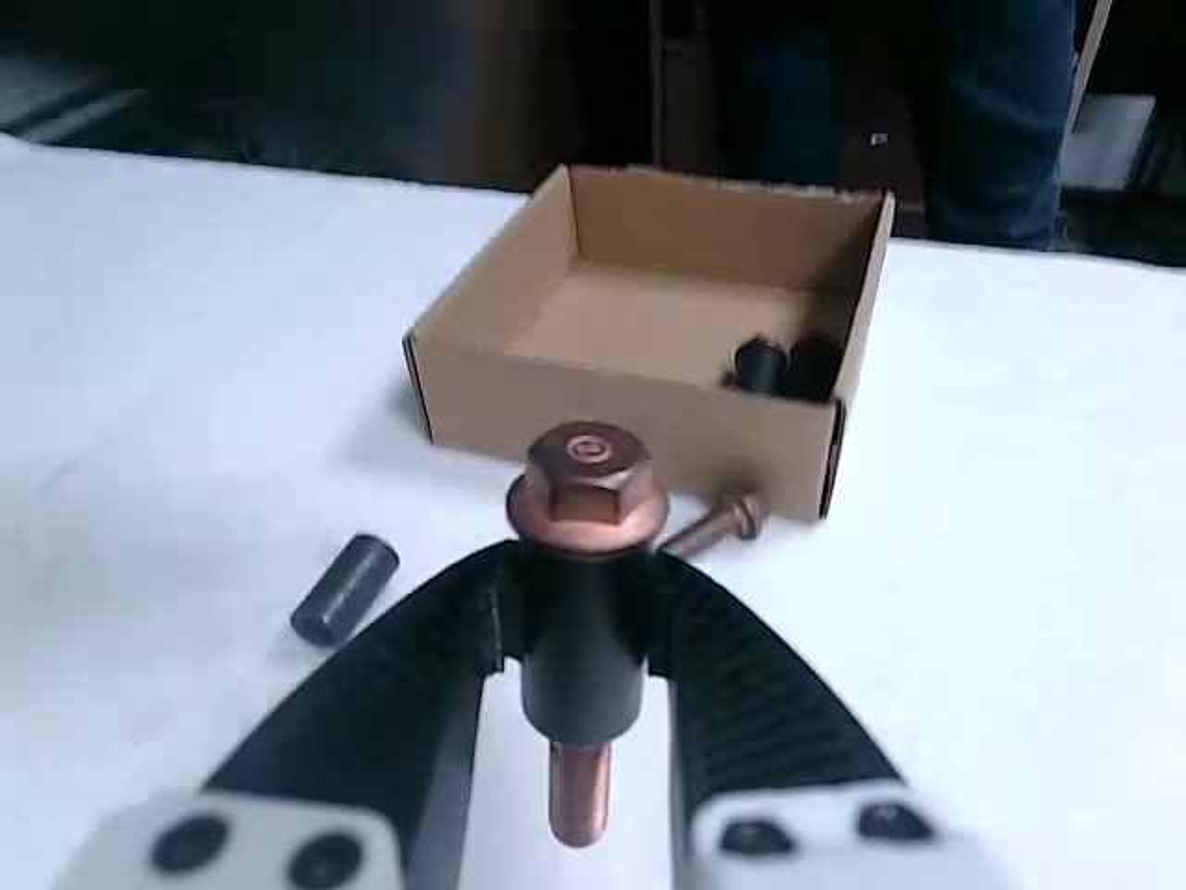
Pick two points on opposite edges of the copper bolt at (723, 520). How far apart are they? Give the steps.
Actual size ≈ 3.2 cm
Opposite edges: (672, 537), (764, 508)
Apparent size = √((764 − 672)² + (537 − 508)²) = 96 px
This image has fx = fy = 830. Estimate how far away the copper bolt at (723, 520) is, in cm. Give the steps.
Depth = focal length × actual size ÷ apparent size = 830 × 3.2 ÷ 96 = 27.7 cm
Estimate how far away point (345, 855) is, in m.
0.071
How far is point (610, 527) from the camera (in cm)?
11.2
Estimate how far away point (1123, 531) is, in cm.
27.2
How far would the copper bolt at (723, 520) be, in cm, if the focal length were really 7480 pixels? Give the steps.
Depth = focal length × actual size ÷ apparent size = 7480 × 3.2 ÷ 96 = 249.3 cm
